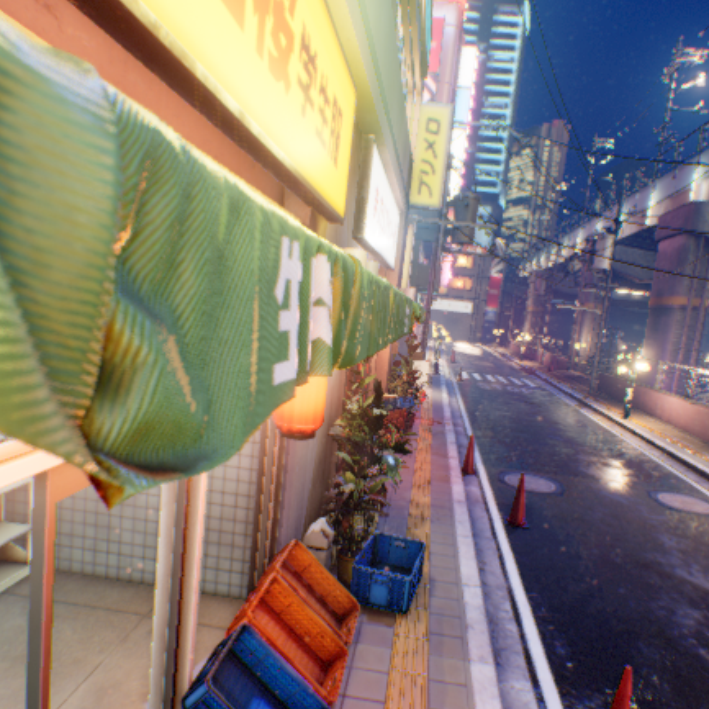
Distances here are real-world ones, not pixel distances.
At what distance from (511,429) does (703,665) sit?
1103 centimetres

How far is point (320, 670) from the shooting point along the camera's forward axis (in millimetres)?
4275

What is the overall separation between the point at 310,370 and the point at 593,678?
540cm

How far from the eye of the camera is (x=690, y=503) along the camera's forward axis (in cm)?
1036

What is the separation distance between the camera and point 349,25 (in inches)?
177

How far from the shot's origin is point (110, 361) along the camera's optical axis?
430mm

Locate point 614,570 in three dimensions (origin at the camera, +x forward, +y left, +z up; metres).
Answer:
(7.08, -3.70, -3.07)

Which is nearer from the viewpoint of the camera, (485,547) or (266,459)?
(266,459)

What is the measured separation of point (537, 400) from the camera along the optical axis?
22994 millimetres

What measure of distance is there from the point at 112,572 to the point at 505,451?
10.1 m

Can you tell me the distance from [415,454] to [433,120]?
830 cm

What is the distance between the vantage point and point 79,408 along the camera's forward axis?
1.26ft

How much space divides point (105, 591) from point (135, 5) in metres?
5.25

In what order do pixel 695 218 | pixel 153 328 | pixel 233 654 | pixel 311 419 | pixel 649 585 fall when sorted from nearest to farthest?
pixel 153 328
pixel 233 654
pixel 311 419
pixel 649 585
pixel 695 218

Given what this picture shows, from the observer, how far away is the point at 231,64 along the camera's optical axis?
257 centimetres

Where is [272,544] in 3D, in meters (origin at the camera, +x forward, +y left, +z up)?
(5.11, 0.78, -1.86)

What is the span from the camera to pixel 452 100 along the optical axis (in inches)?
1804

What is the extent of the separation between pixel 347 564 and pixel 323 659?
138 cm

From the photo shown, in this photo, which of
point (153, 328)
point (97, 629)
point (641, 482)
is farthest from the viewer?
point (641, 482)

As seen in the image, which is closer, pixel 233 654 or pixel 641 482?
pixel 233 654

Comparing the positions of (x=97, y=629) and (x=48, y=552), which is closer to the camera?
(x=48, y=552)

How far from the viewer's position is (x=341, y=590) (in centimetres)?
509

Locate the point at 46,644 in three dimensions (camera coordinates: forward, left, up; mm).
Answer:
(2069, 1180, -1121)
